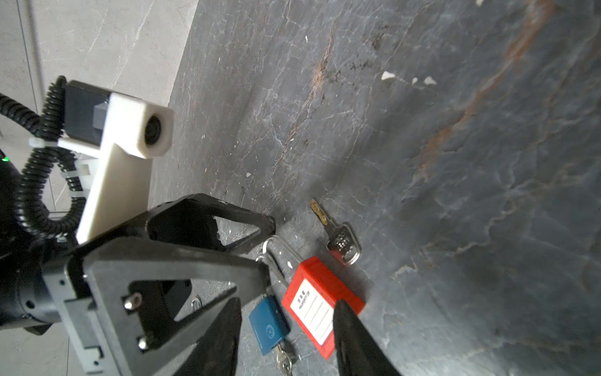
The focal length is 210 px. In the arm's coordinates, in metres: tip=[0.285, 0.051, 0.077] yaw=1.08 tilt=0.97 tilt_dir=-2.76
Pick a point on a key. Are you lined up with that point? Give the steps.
Key: at (338, 234)
Going straight down, the gripper lands at: (285, 308)
Error right in the image: about -0.015 m, after correcting for the viewing angle (in raw pixels, the point is right of the landing spot)
Error up in the image: about 0.024 m
Image right, in the arm's axes = (cos(yaw), sin(yaw)) = (cos(1.08), sin(1.08)) = (0.471, 0.882)
Image up, in the arm's axes = (-sin(yaw), cos(yaw)) = (-0.882, 0.471)
Move = error right * image right + error up * image up = -0.015 * (0.471, 0.882) + 0.024 * (-0.882, 0.471) = (-0.028, -0.002) m
Goal = tip + move = (0.285, 0.051) + (-0.028, -0.002) = (0.257, 0.049) m
Length of the move = sqrt((-0.028)^2 + (-0.002)^2) = 0.028 m
Lined up (within 0.02 m)? 0.028 >= 0.02, so no
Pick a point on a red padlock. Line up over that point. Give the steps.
Red padlock: at (321, 299)
Going straight down, the gripper lands at: (285, 308)
Error right in the image: about -0.015 m, after correcting for the viewing angle (in raw pixels, the point is right of the landing spot)
Error up in the image: about -0.014 m, after correcting for the viewing angle (in raw pixels, the point is above the landing spot)
Image right, in the arm's axes = (cos(yaw), sin(yaw)) = (cos(1.08), sin(1.08)) = (0.471, 0.882)
Image up, in the arm's axes = (-sin(yaw), cos(yaw)) = (-0.882, 0.471)
Move = error right * image right + error up * image up = -0.015 * (0.471, 0.882) + (-0.014) * (-0.882, 0.471) = (0.005, -0.020) m
Goal = tip + move = (0.285, 0.051) + (0.005, -0.020) = (0.290, 0.031) m
Length of the move = sqrt(0.005^2 + (-0.020)^2) = 0.021 m
Lined up before the move (within 0.02 m)? 0.021 >= 0.02, so no
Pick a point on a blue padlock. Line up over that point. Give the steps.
Blue padlock: at (268, 322)
Going straight down, the gripper lands at: (285, 308)
Error right in the image: about -0.082 m
Error up in the image: about -0.053 m
Image right, in the arm's axes = (cos(yaw), sin(yaw)) = (cos(1.08), sin(1.08)) = (0.471, 0.882)
Image up, in the arm's axes = (-sin(yaw), cos(yaw)) = (-0.882, 0.471)
Move = error right * image right + error up * image up = -0.082 * (0.471, 0.882) + (-0.053) * (-0.882, 0.471) = (0.008, -0.097) m
Goal = tip + move = (0.285, 0.051) + (0.008, -0.097) = (0.293, -0.046) m
Length of the move = sqrt(0.008^2 + (-0.097)^2) = 0.097 m
Lined up before the move (within 0.02 m)? 0.097 >= 0.02, so no
